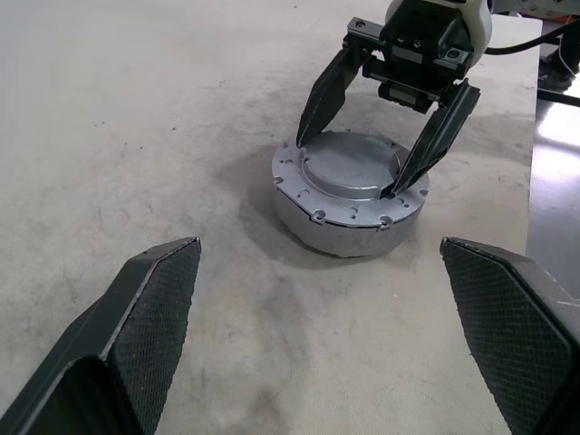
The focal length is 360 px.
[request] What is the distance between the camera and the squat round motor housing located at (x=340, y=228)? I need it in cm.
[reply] The depth is 18.5 cm.
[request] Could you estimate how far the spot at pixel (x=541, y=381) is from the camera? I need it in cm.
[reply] Roughly 6.1 cm.
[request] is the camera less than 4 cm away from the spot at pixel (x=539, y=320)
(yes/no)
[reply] no
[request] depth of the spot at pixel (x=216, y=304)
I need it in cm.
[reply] Its depth is about 18.6 cm.
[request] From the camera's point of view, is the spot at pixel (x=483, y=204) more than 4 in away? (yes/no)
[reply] yes
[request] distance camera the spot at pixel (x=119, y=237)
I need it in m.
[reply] The spot at pixel (x=119, y=237) sits about 0.213 m away.
